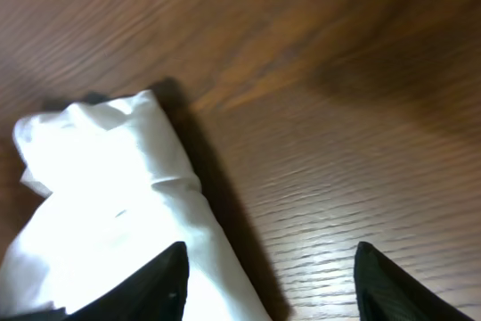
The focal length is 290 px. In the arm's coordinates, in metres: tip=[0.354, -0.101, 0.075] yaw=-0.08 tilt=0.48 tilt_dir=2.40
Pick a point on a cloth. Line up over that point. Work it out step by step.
Cloth: at (124, 206)
Going straight down, the gripper lands at: (326, 198)
Error right in the picture ≈ -0.145 m
Error up in the picture ≈ -0.017 m
Picture right, in the arm's axes = (cos(yaw), sin(yaw)) = (cos(-0.08), sin(-0.08)) = (0.997, -0.080)
Picture up, in the arm's axes = (-sin(yaw), cos(yaw)) = (0.080, 0.997)
Move = error right × picture right + error up × picture up = -0.145 × (0.997, -0.080) + (-0.017) × (0.080, 0.997) = (-0.146, -0.005) m
New position = tip + move = (0.354, -0.101) + (-0.146, -0.005) = (0.208, -0.106) m
Length of the move = √((-0.146)² + (-0.005)²) = 0.146 m
Lined up before moving (within 0.02 m)? 0.146 ≥ 0.02, so no
